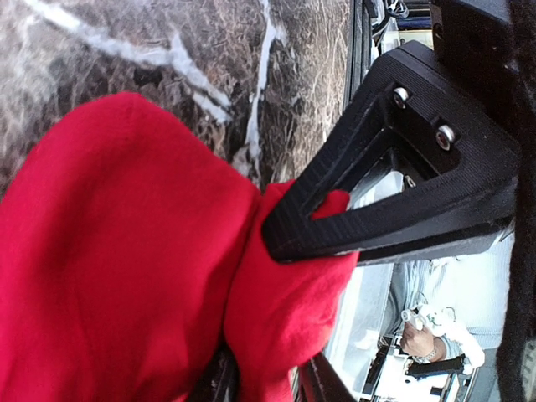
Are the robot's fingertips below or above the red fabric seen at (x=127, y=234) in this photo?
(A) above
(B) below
(B) below
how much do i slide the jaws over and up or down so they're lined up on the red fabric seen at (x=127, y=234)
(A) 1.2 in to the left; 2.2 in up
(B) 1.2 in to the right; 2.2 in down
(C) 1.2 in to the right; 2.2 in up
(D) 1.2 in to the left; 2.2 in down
(A) 1.2 in to the left; 2.2 in up
